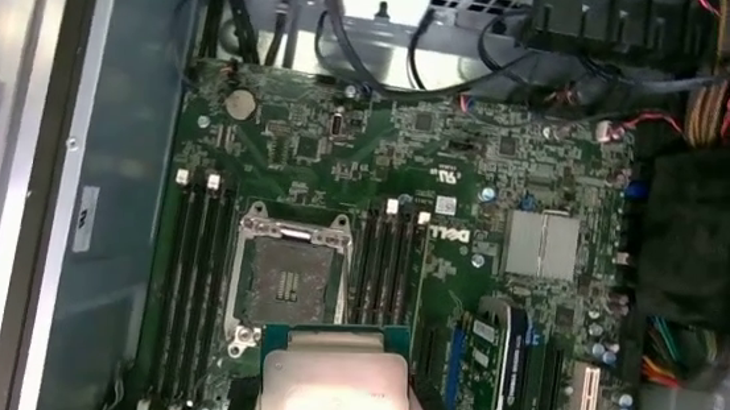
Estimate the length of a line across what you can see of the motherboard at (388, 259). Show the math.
Physical size ≈ 30.2 cm
Edge pixels: (158, 246), (615, 273)
Size in pixels = √((615 - 158)² + (273 - 246)²) = 458 px
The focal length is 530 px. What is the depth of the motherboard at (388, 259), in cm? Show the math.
Distance from the camera = focal length × physical size / size in pixels = 530 × 30.2 / 458 = 34.9 cm
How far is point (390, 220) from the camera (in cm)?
34.0
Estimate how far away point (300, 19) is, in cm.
37.2
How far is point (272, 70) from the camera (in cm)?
35.5
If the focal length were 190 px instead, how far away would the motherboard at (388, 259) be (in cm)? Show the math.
Distance from the camera = focal length × physical size / size in pixels = 190 × 30.2 / 458 = 12.5 cm
